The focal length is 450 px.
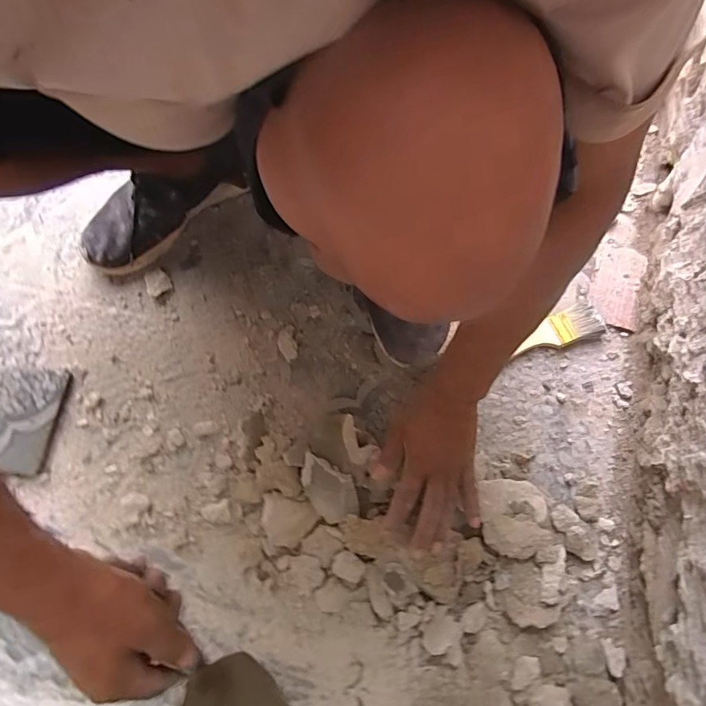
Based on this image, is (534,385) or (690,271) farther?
(534,385)

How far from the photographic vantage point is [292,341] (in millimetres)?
613

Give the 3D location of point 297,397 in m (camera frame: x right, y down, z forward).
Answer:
(-0.069, 0.060, 0.594)

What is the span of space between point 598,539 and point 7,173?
69.7 cm

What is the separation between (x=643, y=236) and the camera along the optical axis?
60.1 cm

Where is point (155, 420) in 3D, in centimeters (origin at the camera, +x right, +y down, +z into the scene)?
(-25.1, 9.0, 60.1)

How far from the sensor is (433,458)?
47.7 centimetres

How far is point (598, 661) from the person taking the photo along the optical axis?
43.4 centimetres

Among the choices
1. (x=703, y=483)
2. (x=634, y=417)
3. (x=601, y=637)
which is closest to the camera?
(x=703, y=483)

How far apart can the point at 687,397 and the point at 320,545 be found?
41.3 cm

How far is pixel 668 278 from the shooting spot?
48.8 centimetres

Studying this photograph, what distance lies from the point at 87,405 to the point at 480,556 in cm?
52.8

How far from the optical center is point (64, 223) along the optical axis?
28.30 inches

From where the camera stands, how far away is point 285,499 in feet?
1.767

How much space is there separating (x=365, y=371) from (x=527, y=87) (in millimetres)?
441

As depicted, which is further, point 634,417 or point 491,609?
point 634,417

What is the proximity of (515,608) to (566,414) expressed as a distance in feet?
0.768

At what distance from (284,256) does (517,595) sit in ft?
1.730

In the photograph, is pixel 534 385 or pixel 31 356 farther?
pixel 31 356

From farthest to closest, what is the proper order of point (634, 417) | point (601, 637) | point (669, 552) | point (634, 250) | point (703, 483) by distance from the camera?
point (634, 250) → point (634, 417) → point (601, 637) → point (669, 552) → point (703, 483)

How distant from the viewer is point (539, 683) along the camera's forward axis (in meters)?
0.445

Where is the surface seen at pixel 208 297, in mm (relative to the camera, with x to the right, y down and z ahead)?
(-199, -75, 653)

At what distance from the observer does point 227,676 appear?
16.67 inches
